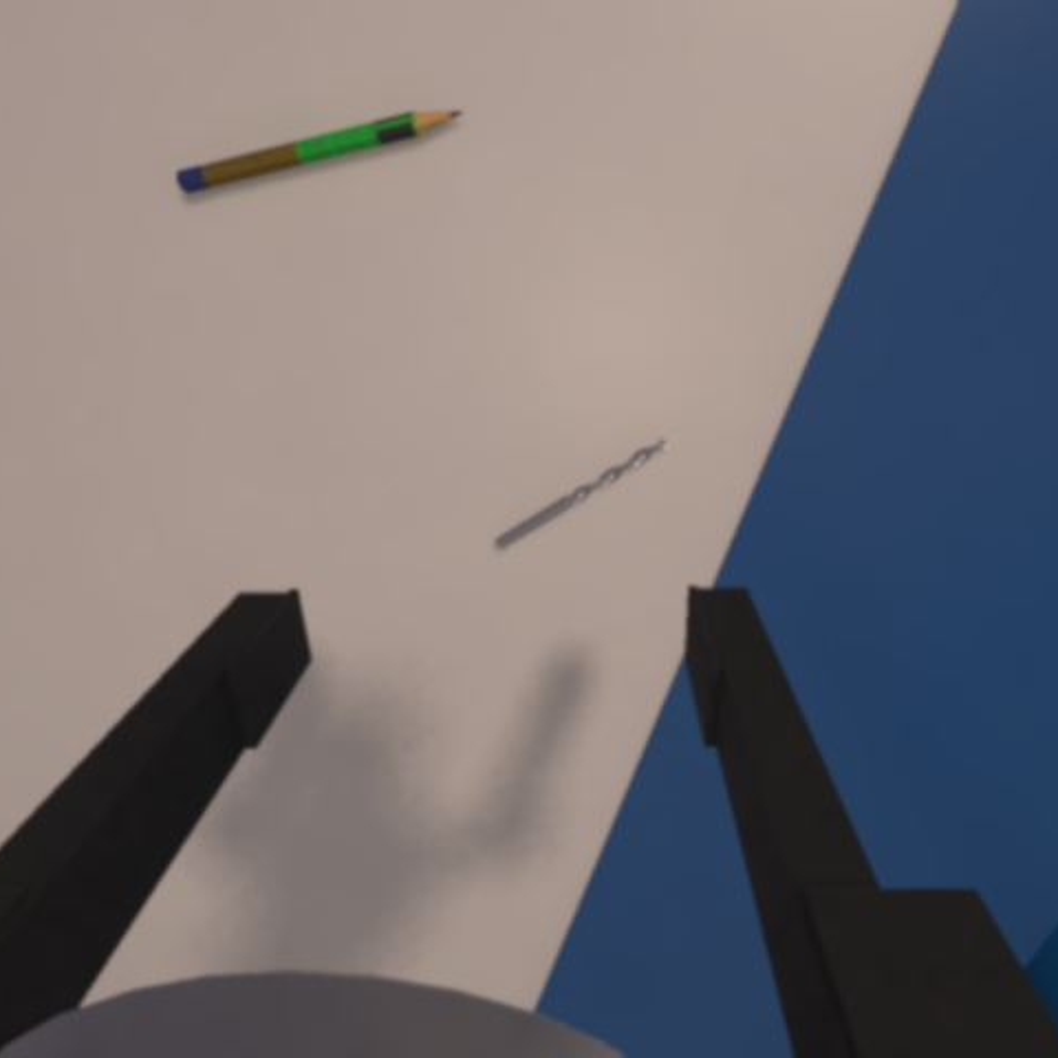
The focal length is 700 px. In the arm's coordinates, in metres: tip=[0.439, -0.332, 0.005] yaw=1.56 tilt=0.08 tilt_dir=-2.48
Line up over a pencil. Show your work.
Pencil: at (311, 150)
Going straight down, the gripper lands at: (541, 498)
Gap right in the image ≈ -0.069 m
Gap up in the image ≈ 0.117 m
Image right, in the arm's axes = (cos(yaw), sin(yaw)) = (cos(1.56), sin(1.56)) = (0.011, 1.000)
Image up, in the arm's axes = (-sin(yaw), cos(yaw)) = (-1.000, 0.011)
Move = gap right × image right + gap up × image up = -0.069 × (0.011, 1.000) + 0.117 × (-1.000, 0.011) = (-0.118, -0.068) m
Target = tip + move = (0.439, -0.332) + (-0.118, -0.068) = (0.321, -0.400) m
Length of the move = √((-0.118)² + (-0.068)²) = 0.136 m
Lined up already (within 0.02 m)? 0.136 ≥ 0.02, so no
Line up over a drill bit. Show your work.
Drill bit: at (576, 497)
Going straight down, the gripper lands at: (541, 498)
Gap right in the image ≈ 0.014 m
Gap up in the image ≈ 0.002 m
Image right, in the arm's axes = (cos(yaw), sin(yaw)) = (cos(1.56), sin(1.56)) = (0.011, 1.000)
Image up, in the arm's axes = (-sin(yaw), cos(yaw)) = (-1.000, 0.011)
Move = gap right × image right + gap up × image up = 0.014 × (0.011, 1.000) + 0.002 × (-1.000, 0.011) = (-0.002, 0.014) m
Target = tip + move = (0.439, -0.332) + (-0.002, 0.014) = (0.437, -0.318) m
Length of the move = √((-0.002)² + 0.014²) = 0.014 m
Lined up already (within 0.02 m)? 0.014 < 0.02, so yes
